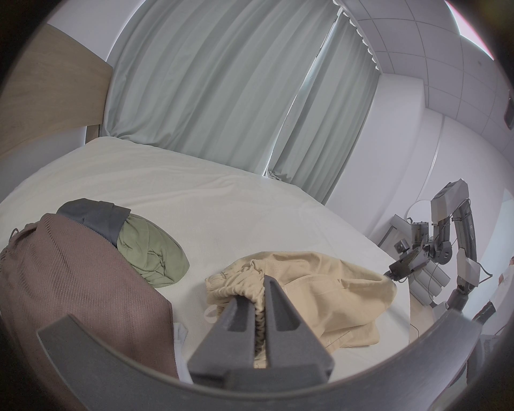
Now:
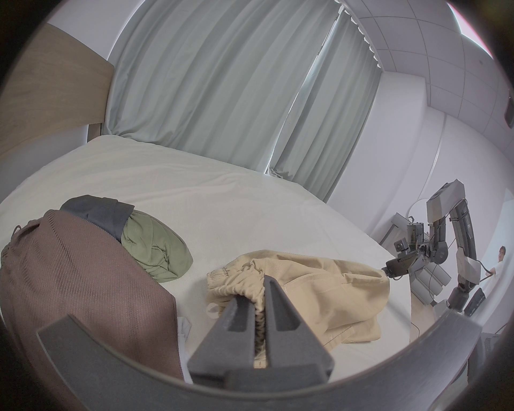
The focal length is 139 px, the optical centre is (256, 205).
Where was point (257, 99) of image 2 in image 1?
[256, 101]
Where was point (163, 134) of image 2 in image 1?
[161, 136]
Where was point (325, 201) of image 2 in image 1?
[324, 203]
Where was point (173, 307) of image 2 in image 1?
[169, 313]
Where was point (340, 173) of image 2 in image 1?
[339, 175]
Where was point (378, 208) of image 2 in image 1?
[376, 209]
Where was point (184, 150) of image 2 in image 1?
[182, 152]
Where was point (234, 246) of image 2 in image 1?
[231, 250]
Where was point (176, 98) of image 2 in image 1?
[174, 100]
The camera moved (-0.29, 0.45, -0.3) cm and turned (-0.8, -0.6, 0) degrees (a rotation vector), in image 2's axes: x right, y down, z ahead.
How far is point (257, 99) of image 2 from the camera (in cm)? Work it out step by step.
Match in image 1: (256, 101)
Lens distortion: too large to triangulate
Depth by eye: about 96.0 cm
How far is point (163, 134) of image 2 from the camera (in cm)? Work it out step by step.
Match in image 1: (161, 136)
Lens distortion: too large to triangulate
Depth by eye: about 78.5 cm
